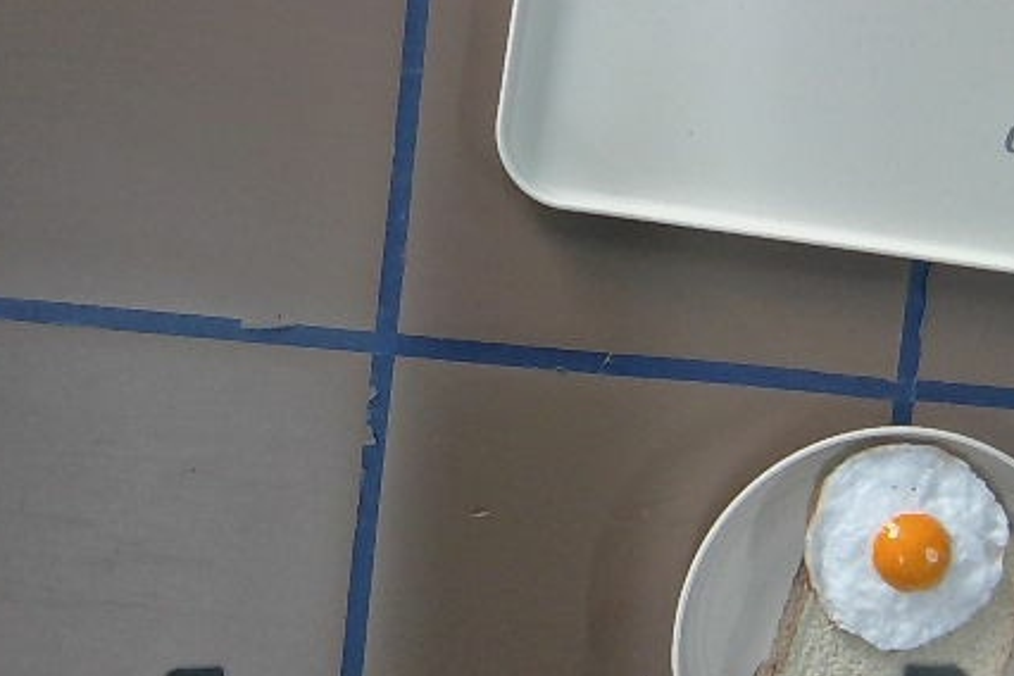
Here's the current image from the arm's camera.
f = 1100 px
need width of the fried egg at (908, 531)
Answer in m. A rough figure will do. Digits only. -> 0.09
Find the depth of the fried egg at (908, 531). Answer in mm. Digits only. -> 479
